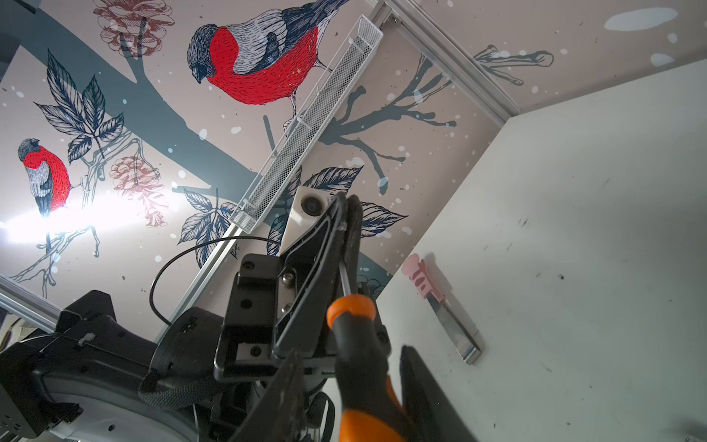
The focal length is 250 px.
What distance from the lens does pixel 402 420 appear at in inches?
2.58

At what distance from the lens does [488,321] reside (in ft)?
0.976

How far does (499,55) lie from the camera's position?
48.7 centimetres

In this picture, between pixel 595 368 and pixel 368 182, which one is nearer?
pixel 595 368

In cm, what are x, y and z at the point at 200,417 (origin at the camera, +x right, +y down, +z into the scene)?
(-12.9, 15.9, 21.0)

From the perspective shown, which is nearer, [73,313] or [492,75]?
[73,313]

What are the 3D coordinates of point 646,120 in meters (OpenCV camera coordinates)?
(0.323, -0.099, 0.272)

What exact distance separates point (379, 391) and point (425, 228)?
601 mm

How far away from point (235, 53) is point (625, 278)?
0.717 m

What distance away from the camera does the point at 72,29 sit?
0.532m

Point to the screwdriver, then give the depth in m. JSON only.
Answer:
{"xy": [357, 345], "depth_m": 0.083}

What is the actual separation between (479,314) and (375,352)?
0.951ft

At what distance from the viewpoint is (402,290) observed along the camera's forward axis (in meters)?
0.510

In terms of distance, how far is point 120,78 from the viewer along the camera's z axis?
0.553 metres

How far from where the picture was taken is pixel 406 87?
0.582m

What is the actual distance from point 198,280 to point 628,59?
2.857ft

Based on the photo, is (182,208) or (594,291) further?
(182,208)

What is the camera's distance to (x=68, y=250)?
1.991ft
